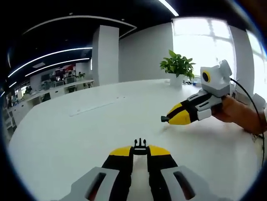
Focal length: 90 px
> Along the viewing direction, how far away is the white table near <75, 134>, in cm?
about 17.8 cm
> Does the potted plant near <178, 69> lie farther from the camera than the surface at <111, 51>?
no
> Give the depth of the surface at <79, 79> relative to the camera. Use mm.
about 3746 mm
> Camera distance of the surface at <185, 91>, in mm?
about 611 mm
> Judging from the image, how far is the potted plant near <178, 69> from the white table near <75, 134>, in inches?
about 32.8 in
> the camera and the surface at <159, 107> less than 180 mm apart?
no
